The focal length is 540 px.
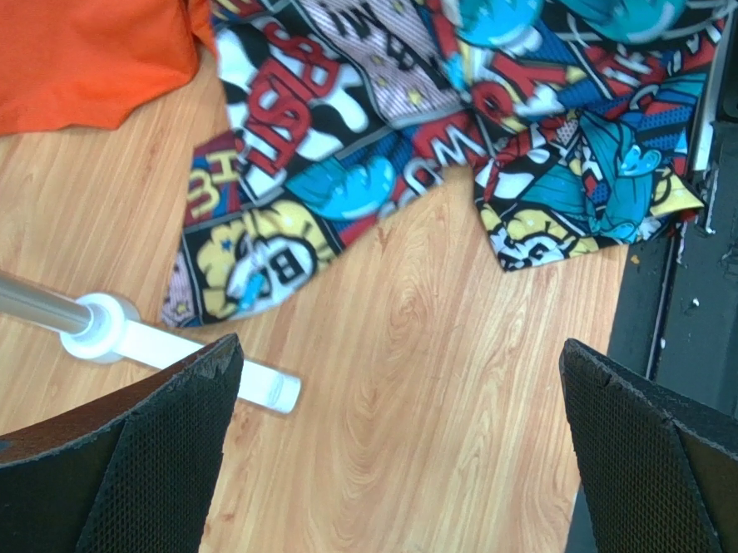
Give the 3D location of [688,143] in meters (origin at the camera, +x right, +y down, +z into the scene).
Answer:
(0.279, -0.116, 0.453)

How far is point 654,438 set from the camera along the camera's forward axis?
9.1cm

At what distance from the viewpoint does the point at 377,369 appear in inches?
17.50

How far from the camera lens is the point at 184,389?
11.5 cm

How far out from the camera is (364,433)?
433 mm

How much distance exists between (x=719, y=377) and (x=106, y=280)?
1.722 ft

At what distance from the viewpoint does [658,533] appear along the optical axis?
0.090 m

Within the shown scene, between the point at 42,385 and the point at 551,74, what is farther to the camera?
the point at 42,385

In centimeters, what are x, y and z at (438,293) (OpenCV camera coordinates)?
(6.0, 1.5, 45.3)

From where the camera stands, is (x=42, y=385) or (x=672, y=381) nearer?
(x=672, y=381)

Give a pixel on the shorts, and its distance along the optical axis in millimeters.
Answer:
(388, 94), 466 millimeters

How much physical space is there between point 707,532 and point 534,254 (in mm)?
385

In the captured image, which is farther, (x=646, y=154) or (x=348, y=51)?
(x=348, y=51)

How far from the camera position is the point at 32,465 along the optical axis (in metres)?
0.070

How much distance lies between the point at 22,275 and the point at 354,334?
1.040 ft

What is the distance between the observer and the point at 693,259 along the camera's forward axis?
0.427 meters

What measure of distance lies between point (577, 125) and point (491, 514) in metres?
0.324

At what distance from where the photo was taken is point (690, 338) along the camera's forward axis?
1.351ft
